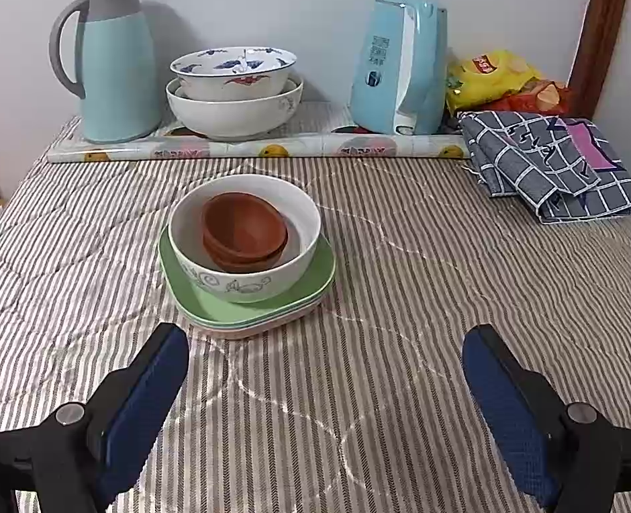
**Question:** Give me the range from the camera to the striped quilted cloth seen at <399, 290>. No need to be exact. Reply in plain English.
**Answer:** The distance from the camera to the striped quilted cloth seen at <399, 290> comes out to 0.38m.

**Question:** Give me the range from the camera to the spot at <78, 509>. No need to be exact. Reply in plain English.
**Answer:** The distance from the camera to the spot at <78, 509> comes out to 0.05m.

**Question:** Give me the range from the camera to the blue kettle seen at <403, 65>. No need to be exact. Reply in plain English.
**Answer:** The distance from the camera to the blue kettle seen at <403, 65> comes out to 0.50m.

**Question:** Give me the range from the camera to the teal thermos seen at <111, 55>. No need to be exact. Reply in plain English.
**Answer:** The distance from the camera to the teal thermos seen at <111, 55> comes out to 0.46m.

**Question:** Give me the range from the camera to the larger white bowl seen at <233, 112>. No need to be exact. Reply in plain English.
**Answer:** The distance from the camera to the larger white bowl seen at <233, 112> comes out to 0.48m.

